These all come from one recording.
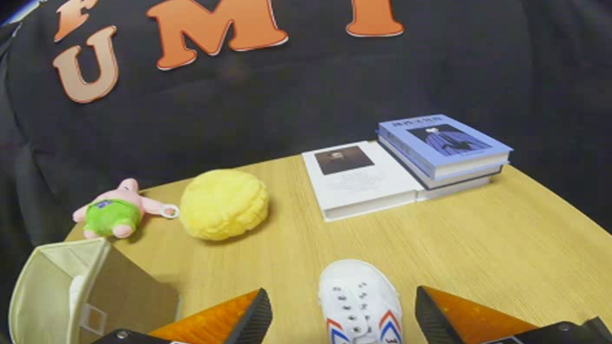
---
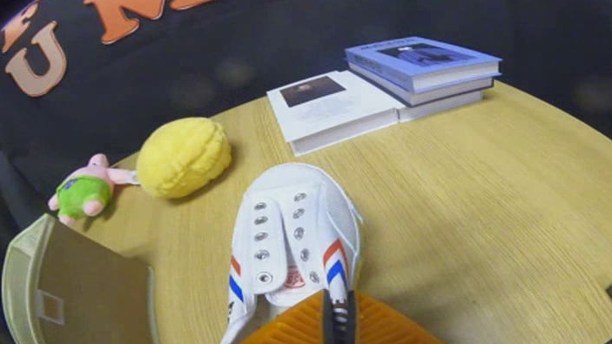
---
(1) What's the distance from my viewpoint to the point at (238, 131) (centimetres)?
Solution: Its depth is about 54.5 centimeters.
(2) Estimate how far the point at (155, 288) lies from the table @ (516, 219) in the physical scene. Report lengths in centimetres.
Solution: About 43.8 centimeters.
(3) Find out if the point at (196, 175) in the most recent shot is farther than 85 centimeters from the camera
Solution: nope
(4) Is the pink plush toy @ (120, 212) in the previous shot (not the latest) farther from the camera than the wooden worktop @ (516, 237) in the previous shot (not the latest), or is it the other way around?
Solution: The pink plush toy is further.
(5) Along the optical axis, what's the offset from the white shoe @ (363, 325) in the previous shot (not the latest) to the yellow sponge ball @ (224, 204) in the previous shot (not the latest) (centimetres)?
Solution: The yellow sponge ball @ (224, 204) in the previous shot (not the latest) sits 21.4 centimeters further back.
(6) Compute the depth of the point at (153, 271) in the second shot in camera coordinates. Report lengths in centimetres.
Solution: I'd say 33.1 centimeters.
